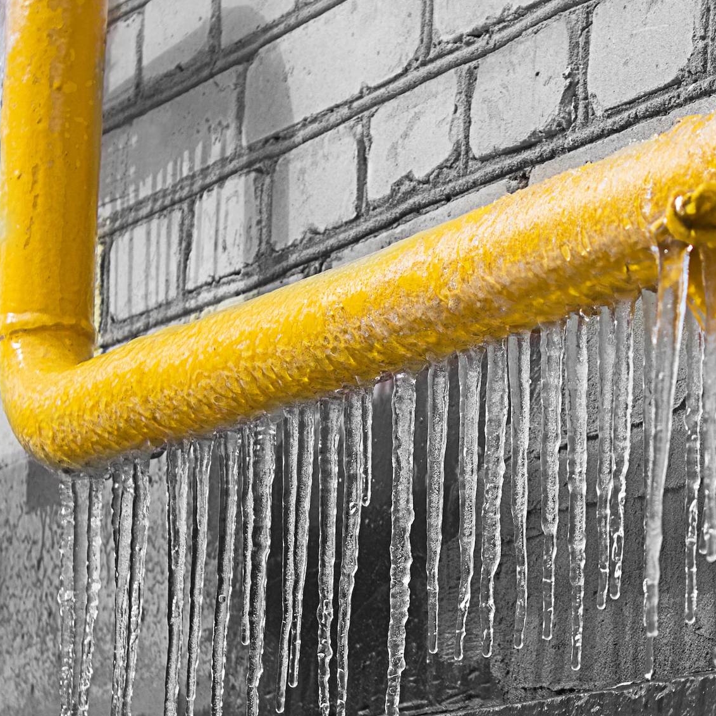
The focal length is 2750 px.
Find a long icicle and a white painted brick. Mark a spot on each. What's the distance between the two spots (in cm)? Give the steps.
Long icicle: pixel (661, 426), depth ≈ 194.2 cm
White painted brick: pixel (335, 55), depth ≈ 263.0 cm
Offset in the image plane ≈ 44.9 cm
Depth offset = 263.0 - 194.2 = 68.8 cm
Distance = sqrt(offset in the image plane^2 + depth offset^2) = sqrt(44.9^2 + 68.8^2) = 82.2 cm
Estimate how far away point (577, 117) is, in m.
2.372
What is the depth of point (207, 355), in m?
2.188
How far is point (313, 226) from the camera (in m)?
2.611
